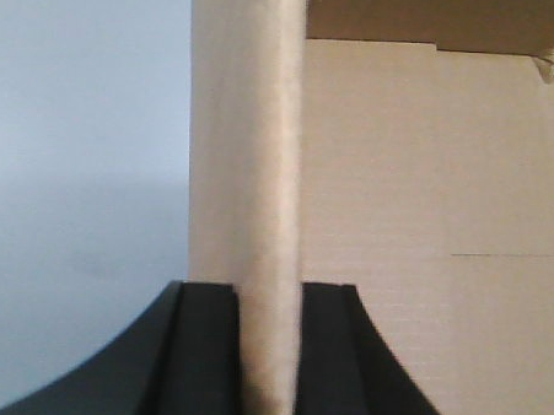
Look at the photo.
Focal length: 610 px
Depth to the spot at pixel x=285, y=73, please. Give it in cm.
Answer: Roughly 9.6 centimeters
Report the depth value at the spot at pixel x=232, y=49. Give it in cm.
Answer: Roughly 12.0 centimeters
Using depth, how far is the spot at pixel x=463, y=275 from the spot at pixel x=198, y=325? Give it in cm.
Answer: Roughly 27.1 centimeters
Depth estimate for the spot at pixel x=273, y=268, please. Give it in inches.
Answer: Roughly 3.7 inches
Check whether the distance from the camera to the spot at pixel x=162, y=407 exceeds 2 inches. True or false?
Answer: True
